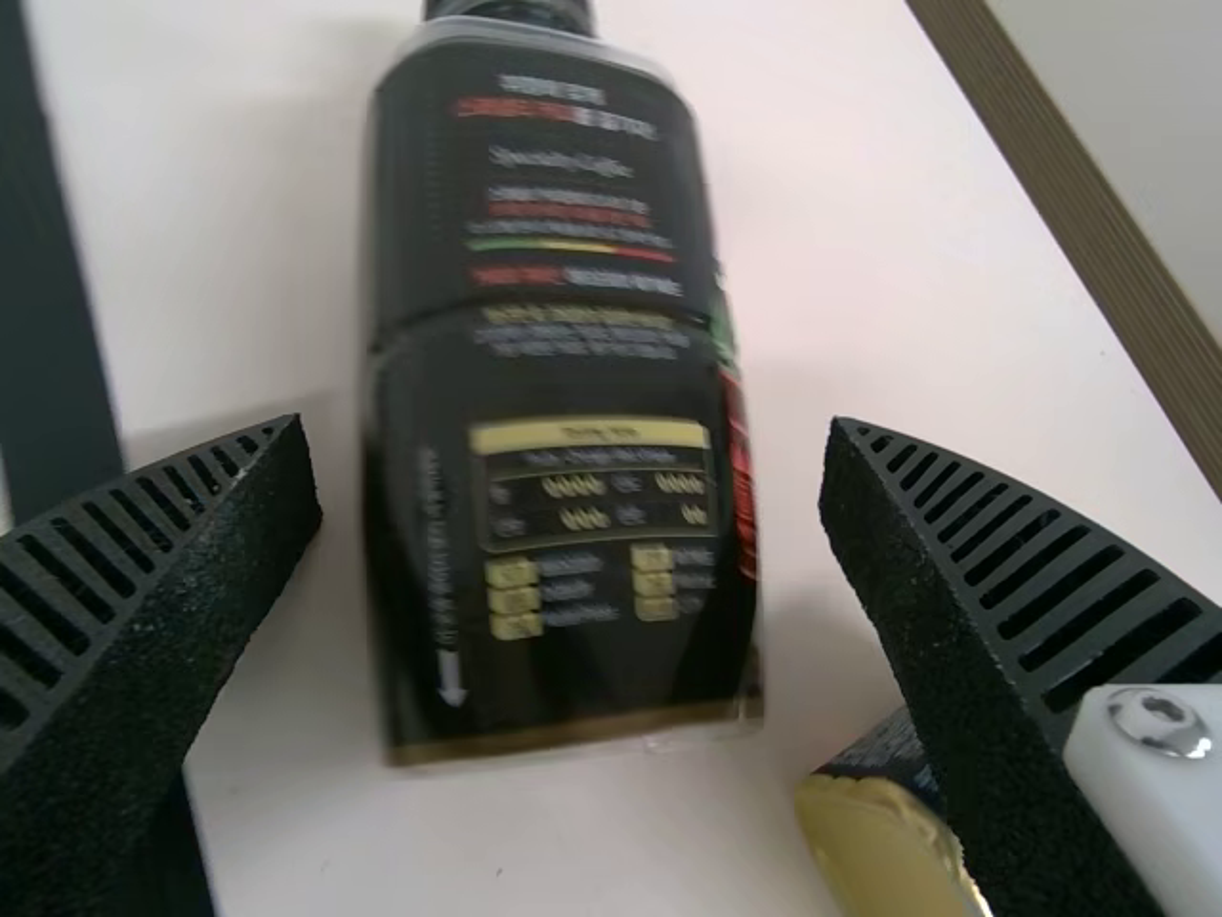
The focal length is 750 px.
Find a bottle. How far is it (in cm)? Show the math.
Pixel: (556, 383)
Edge pixels: (367, 386), (737, 361)
Apparent span = sqrt((737 - 367)^2 + (386 - 361)^2) = 371 px
Real span ≈ 5.7 cm
Depth = focal length * real span / apparent span = 750 * 5.7 / 371 = 11.5 cm
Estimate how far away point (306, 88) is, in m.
0.192
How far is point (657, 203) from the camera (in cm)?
12.4
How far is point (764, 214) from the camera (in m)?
0.228
